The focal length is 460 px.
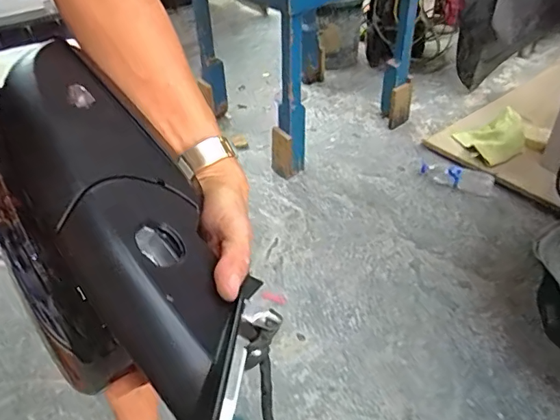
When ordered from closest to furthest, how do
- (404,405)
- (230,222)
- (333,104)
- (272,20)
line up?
(230,222)
(404,405)
(333,104)
(272,20)

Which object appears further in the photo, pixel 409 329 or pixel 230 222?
pixel 409 329

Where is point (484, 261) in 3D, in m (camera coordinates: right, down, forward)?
(0.538, 0.136, 1.214)

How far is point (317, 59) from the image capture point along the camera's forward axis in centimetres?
191.5

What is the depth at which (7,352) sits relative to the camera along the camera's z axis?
1055mm

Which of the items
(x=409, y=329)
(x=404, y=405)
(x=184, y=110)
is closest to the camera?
(x=184, y=110)

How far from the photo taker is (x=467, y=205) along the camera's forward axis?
1.38m

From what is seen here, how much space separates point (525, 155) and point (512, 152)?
5.5cm

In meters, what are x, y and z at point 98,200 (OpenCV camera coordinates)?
(-0.106, -0.006, 0.271)

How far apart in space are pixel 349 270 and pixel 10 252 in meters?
0.96

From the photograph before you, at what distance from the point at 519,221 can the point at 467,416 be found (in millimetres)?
597

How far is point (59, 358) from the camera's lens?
12.32 inches

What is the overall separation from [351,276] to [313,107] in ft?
2.75

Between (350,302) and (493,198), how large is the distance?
579 millimetres

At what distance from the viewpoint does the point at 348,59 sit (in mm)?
2143

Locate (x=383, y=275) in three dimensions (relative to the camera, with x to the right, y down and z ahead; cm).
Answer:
(26.4, 16.7, 118.0)

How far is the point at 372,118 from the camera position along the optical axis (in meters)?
1.73

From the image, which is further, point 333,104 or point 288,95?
point 333,104

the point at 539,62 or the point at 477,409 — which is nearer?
the point at 477,409

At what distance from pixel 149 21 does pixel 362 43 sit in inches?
75.64

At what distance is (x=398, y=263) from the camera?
1.21 meters

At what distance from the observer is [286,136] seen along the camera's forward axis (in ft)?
4.54

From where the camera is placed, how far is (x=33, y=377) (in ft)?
3.31
